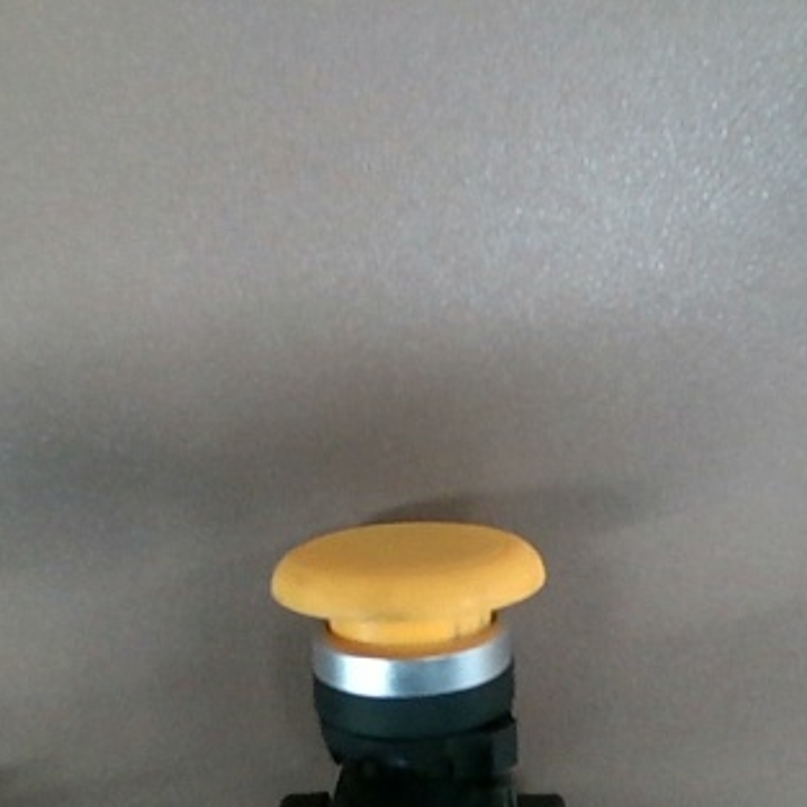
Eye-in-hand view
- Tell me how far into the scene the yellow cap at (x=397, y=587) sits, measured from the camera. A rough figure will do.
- about 5 in
